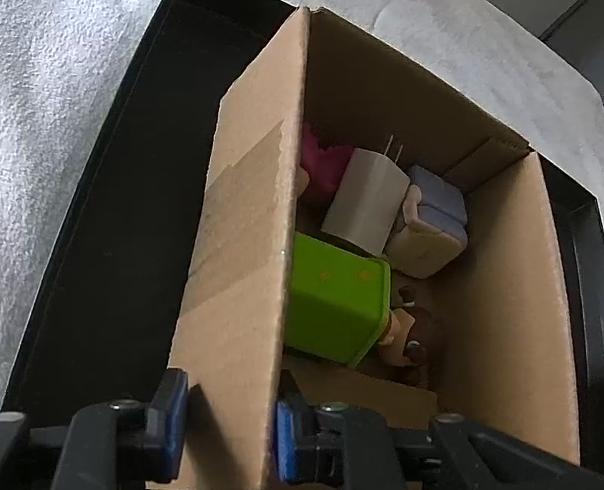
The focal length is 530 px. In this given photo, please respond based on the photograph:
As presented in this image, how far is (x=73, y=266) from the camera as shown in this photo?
0.201 metres

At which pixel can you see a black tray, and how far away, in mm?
(94, 219), 215 mm

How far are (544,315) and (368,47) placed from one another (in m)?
0.139

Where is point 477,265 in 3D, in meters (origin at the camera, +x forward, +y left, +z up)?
(0.267, -0.091, -0.010)

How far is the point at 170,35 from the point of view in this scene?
291mm

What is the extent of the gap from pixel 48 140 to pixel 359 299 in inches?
6.12

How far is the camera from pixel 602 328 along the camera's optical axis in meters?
0.378

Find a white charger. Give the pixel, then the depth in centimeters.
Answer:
(361,198), 24.3 centimeters

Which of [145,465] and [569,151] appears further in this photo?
[569,151]

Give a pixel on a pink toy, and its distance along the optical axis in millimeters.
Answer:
[319, 156], 250 millimeters

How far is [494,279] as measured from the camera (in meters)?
0.254

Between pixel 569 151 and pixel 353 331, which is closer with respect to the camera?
pixel 353 331

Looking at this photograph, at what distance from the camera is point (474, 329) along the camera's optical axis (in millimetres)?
255

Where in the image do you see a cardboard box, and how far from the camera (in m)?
(245, 235), 0.162 m

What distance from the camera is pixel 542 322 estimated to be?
221 mm

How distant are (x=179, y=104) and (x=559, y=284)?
0.678 ft

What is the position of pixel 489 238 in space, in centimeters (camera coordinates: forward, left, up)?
(26.6, -9.8, 0.4)

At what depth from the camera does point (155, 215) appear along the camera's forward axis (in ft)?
0.760

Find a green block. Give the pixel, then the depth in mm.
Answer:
[334,296], 203 mm

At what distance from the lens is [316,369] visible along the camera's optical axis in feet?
0.725

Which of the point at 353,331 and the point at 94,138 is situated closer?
the point at 353,331

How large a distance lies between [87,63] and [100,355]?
0.159m
